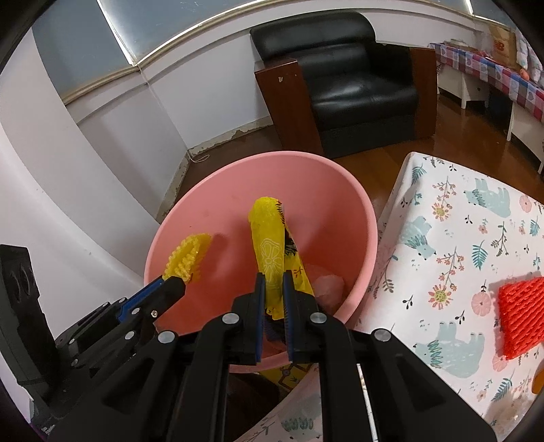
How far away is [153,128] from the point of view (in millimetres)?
1219

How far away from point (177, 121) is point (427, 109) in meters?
1.769

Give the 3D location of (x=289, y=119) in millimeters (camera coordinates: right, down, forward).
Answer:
(74, -458, 831)

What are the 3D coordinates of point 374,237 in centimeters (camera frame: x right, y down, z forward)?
(6.8, 0.9, 13.0)

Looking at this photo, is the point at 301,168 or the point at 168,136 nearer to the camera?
the point at 301,168

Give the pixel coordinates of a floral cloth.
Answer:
[459,221]

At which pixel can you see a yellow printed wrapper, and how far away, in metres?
(269, 231), 0.144 metres

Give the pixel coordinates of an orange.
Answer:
(539, 377)

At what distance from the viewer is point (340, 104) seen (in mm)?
763

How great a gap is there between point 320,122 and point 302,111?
97 mm

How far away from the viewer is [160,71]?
1.068 m

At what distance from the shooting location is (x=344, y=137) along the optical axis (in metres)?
0.903

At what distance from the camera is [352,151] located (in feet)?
3.175

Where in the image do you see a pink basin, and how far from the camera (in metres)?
(288, 155), 0.223 metres

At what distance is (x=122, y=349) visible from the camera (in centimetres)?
6.9

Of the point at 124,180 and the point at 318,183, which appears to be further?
the point at 124,180

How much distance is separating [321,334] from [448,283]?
0.131 metres

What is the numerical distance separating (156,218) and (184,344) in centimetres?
126.0

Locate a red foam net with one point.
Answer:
[520,316]

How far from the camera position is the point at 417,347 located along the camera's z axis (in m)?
0.102

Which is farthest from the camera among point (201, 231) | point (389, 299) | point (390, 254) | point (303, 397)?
point (201, 231)

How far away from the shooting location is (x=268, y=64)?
77.2 centimetres

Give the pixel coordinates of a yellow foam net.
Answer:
(187, 254)
